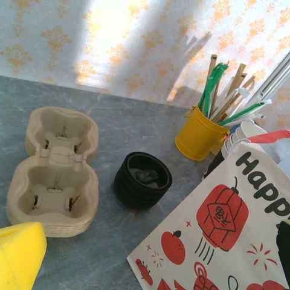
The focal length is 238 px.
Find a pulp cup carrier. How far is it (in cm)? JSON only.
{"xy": [54, 172], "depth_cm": 33.0}
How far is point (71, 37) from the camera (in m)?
0.521
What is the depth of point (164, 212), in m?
0.436
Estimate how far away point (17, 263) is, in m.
0.079
